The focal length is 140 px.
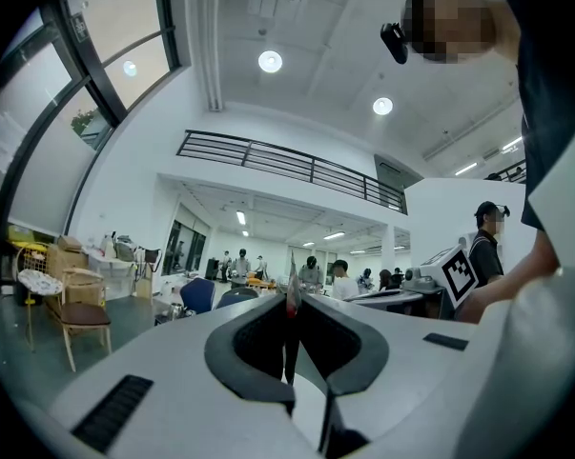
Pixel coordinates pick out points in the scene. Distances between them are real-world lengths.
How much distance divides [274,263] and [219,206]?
12.466 ft

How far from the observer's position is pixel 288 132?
12.620 ft

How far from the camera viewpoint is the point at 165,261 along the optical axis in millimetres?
4030

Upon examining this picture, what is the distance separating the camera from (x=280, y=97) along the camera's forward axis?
3.569 meters

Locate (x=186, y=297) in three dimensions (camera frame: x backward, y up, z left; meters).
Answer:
(-1.407, -0.804, 1.181)

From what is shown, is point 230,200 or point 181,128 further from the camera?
point 230,200

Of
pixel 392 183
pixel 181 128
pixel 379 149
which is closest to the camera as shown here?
pixel 181 128

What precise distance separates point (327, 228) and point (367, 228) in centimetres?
151.7

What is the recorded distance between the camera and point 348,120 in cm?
402.2

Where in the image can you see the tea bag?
(292,299)

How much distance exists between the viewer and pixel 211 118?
3368mm

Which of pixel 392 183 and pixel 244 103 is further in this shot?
pixel 392 183

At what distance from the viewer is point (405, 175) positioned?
6.067 metres

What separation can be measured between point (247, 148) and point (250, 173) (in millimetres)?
907

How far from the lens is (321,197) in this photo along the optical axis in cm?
320.5

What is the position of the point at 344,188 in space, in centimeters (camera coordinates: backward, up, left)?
(-374.7, 115.7, -159.6)

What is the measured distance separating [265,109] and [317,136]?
1844mm

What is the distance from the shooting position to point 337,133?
4114 millimetres
